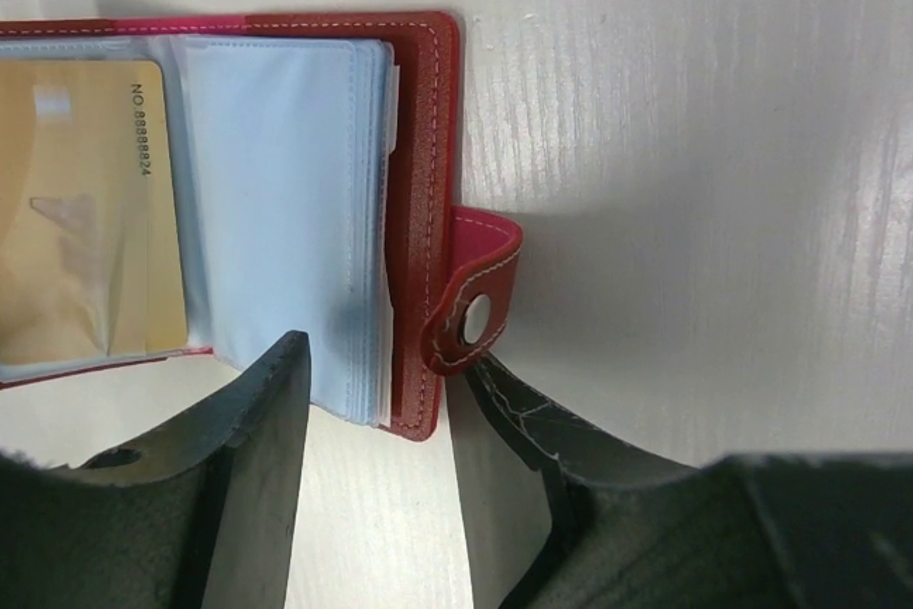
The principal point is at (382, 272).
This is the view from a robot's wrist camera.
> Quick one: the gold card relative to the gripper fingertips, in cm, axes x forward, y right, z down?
[0.0, -8.0, -5.4]
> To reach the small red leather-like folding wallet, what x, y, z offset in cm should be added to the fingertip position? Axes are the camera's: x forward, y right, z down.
[1.5, -5.3, -4.4]
